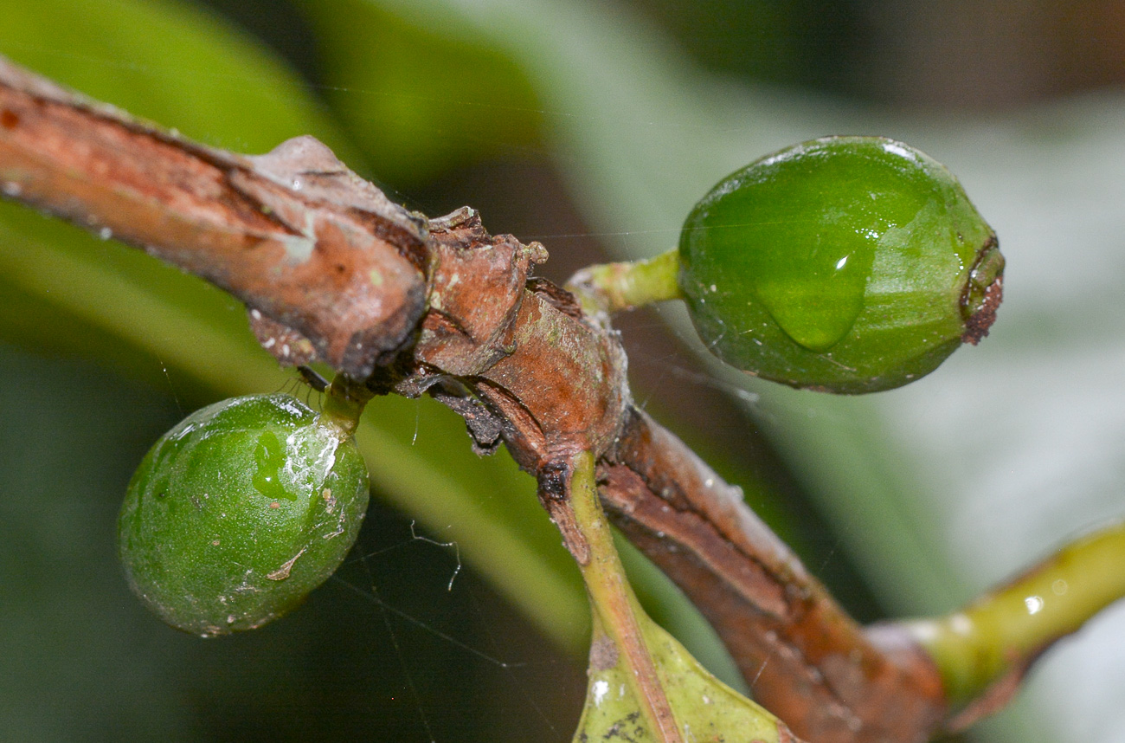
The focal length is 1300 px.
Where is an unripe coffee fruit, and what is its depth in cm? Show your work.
Location: (839, 266)
Endpoints: (679, 268), (1001, 263)
Size in the image = √((1001 − 679)² + (268 − 263)²) = 322 px
Real size ≈ 1.5 cm
Depth = focal length × real size ÷ size in the image = 1300 × 1.5 ÷ 322 = 6.1 cm
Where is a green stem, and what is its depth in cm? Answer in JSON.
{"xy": [626, 284], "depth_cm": 6.5}
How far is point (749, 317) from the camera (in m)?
0.06
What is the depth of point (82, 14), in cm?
7.9
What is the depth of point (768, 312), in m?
0.06
